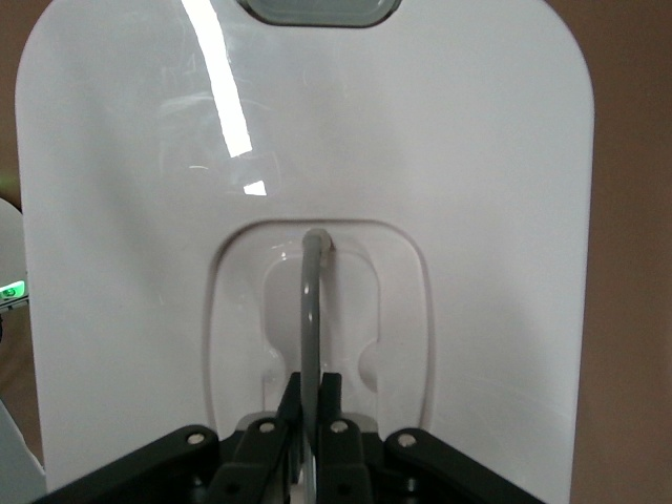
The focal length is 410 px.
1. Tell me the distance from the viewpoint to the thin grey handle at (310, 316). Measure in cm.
About 15.3 cm
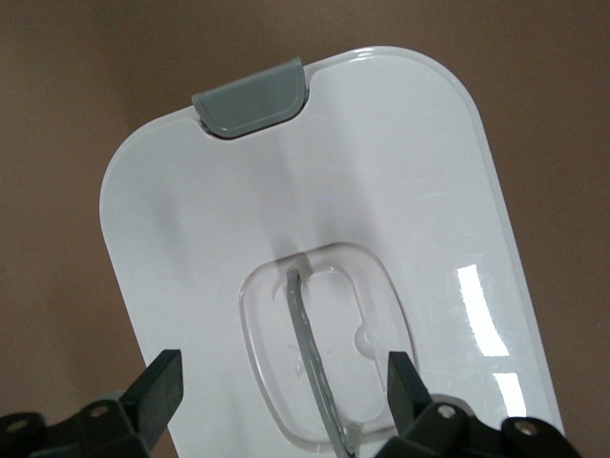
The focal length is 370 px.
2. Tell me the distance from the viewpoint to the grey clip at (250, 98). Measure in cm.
About 20.2 cm
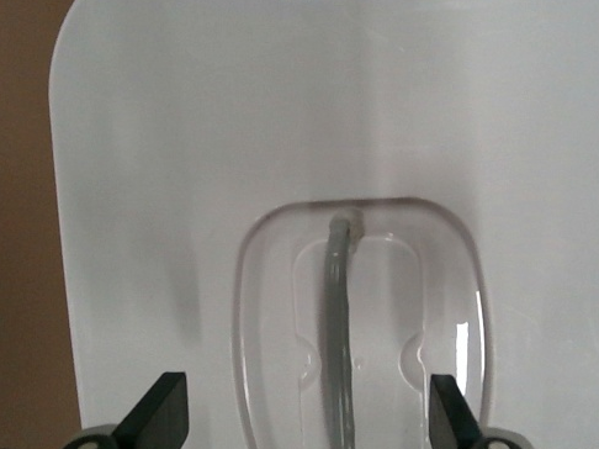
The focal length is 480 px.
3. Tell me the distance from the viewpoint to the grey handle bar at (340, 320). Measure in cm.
About 18.0 cm
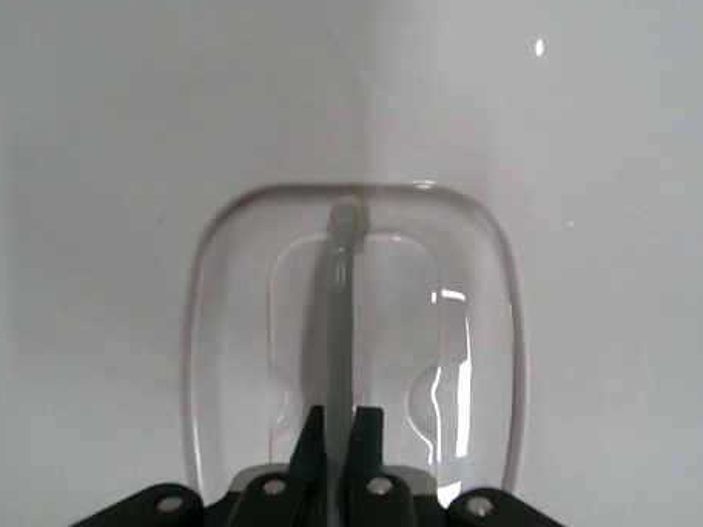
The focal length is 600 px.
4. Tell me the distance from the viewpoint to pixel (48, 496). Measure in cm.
About 18.0 cm
